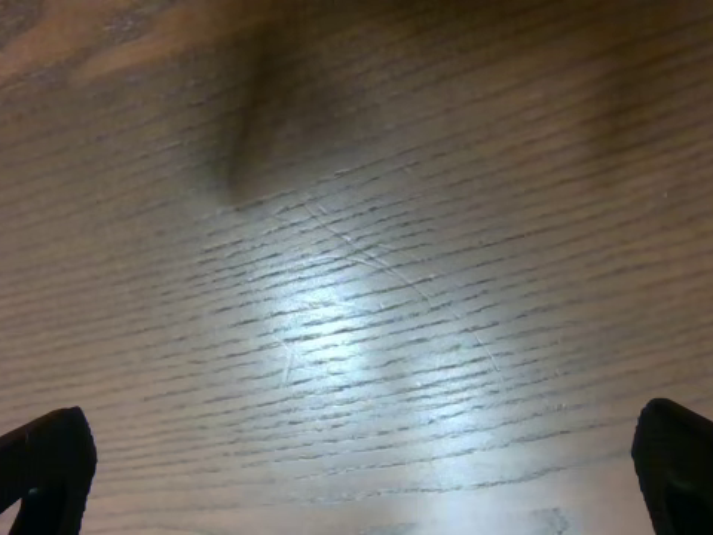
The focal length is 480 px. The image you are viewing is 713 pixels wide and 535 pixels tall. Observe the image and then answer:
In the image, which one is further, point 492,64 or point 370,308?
point 370,308

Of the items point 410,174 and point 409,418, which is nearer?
point 410,174

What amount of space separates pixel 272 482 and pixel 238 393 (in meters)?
0.04

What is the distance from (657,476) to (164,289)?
14.0cm

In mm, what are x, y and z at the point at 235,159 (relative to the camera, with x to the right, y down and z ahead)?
(-33, -30, 135)

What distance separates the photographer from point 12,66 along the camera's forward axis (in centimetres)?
13.3

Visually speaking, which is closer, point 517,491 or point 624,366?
point 624,366

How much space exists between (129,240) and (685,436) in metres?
0.15

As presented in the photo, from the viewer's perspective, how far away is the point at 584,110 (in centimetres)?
11.6

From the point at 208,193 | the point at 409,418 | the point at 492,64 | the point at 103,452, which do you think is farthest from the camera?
the point at 103,452

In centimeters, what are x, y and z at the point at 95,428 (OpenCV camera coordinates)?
(-10.0, 6.2, 18.9)

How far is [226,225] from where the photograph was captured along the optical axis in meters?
0.14

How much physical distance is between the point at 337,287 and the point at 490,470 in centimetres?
8.8

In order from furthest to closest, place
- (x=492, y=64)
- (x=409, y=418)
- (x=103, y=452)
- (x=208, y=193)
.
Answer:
(x=103, y=452) > (x=409, y=418) > (x=208, y=193) > (x=492, y=64)

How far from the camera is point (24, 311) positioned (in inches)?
6.64

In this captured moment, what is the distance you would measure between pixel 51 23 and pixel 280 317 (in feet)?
0.33

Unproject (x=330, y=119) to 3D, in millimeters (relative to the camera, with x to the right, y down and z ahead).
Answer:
(-7, -39, 127)

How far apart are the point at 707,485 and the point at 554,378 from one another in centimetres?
8.0

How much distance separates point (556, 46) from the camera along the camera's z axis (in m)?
0.11

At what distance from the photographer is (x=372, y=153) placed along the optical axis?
0.13 metres

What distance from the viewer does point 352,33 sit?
0.384ft

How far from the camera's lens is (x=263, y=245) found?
145 mm

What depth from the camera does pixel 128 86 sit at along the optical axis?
0.429 feet
